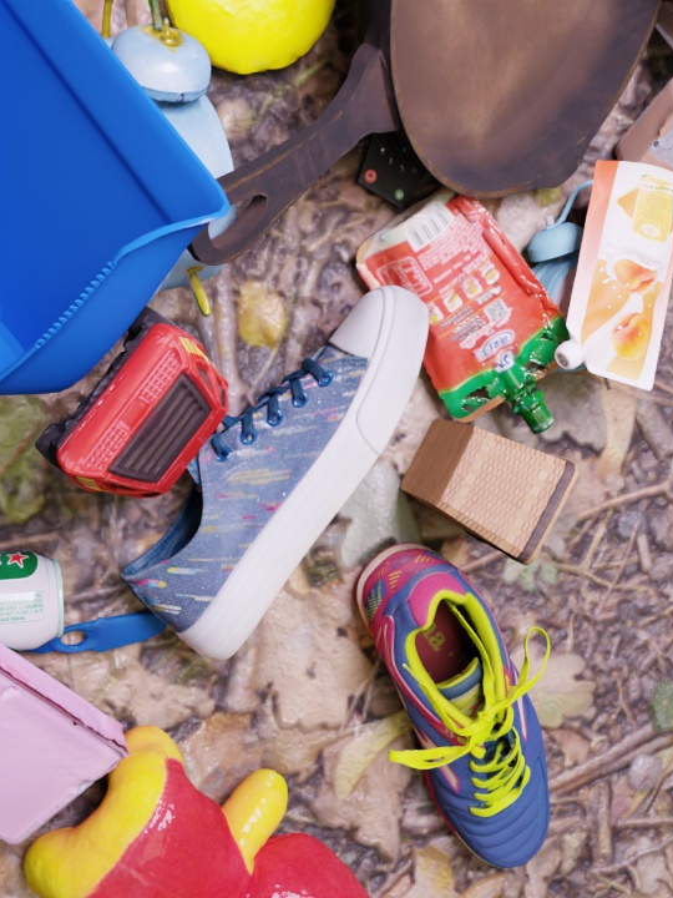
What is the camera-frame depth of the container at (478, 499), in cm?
66.5
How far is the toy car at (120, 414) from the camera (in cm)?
55.9
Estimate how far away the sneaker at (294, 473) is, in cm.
63.2
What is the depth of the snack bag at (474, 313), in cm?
66.5
